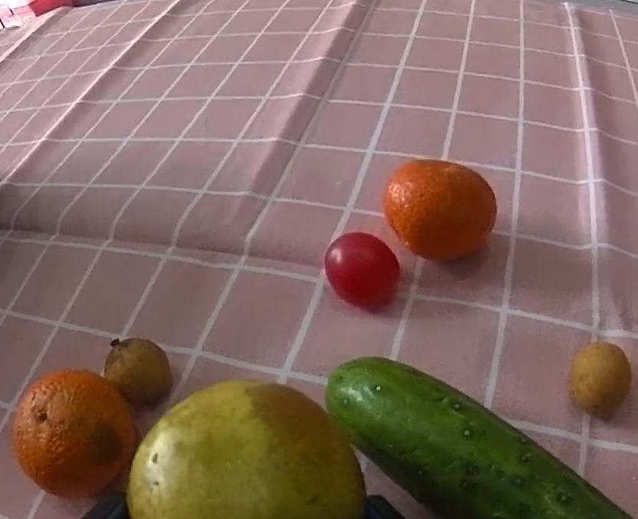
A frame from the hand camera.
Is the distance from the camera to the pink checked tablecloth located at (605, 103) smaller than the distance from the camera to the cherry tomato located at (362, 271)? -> no
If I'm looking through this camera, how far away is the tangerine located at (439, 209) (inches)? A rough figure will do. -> 9 in
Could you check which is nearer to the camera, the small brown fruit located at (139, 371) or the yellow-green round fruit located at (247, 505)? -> the yellow-green round fruit
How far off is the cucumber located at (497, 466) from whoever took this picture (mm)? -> 149 mm
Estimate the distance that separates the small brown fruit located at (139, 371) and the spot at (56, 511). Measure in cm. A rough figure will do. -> 6 cm
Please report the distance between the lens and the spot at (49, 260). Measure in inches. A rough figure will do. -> 11 in
